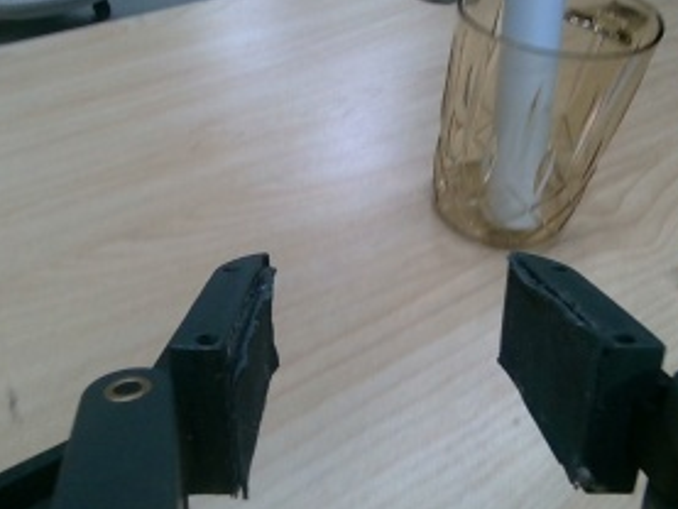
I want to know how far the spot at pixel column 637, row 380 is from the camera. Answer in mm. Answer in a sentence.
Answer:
Measured from the camera, the spot at pixel column 637, row 380 is 72 mm away.
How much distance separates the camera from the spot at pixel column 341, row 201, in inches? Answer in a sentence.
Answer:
The spot at pixel column 341, row 201 lies at roughly 10.9 in from the camera.
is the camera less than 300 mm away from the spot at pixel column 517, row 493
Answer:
Yep
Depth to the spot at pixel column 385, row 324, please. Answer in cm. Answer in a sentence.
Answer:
The spot at pixel column 385, row 324 lies at roughly 22.7 cm from the camera.
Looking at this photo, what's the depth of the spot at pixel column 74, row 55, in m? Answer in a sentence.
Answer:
The range from the camera to the spot at pixel column 74, row 55 is 0.373 m.
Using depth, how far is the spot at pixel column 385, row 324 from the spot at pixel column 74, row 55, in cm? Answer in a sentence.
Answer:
The actual distance between the spot at pixel column 385, row 324 and the spot at pixel column 74, row 55 is close to 30.5 cm.
